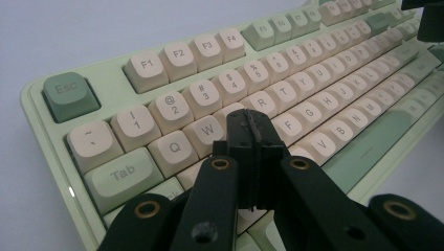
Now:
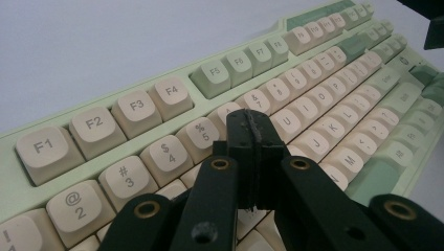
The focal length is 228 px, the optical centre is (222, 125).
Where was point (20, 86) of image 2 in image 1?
[101, 36]
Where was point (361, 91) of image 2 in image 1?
[382, 59]
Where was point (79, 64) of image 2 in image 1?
[143, 23]
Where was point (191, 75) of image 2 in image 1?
[243, 31]
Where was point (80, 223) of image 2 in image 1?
[175, 116]
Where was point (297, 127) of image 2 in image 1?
[328, 78]
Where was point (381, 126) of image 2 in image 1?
[398, 86]
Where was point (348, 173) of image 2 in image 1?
[368, 115]
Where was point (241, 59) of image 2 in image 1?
[283, 21]
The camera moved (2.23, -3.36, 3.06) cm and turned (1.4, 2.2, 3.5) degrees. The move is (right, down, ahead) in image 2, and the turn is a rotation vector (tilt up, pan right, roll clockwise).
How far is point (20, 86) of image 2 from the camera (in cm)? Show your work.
In image 1: (101, 36)
Lens distortion: small
Without the rotation = (101, 36) rotated by (-1.4, -2.2, -3.5) degrees = (86, 48)
Disparity in x = 86 − 20 = 66 px
Pixels from centre = 86 − 222 = -136 px
Depth = (focal length × move right − pixels from centre × move ahead) / disparity = (228 × 2.23 − (-136) × 3.06) / 66 = (508.44 − (-416.16)) / 66 = 924.6 / 66 = 14.0 cm
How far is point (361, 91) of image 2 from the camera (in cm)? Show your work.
In image 1: (382, 59)
Lens distortion: small
Without the rotation = (382, 59) rotated by (-1.4, -2.2, -3.5) degrees = (364, 58)
Disparity in y = 58 − 91 = -33 px
Pixels from centre = 58 − 125 = -67 px
Depth = (focal length × move down − pixels from centre × move ahead) / disparity = (228 × (-3.36) − (-67) × 3.06) / (-33) = (-766.08 − (-205.02)) / (-33) = -561.06 / (-33) = 17.0 cm
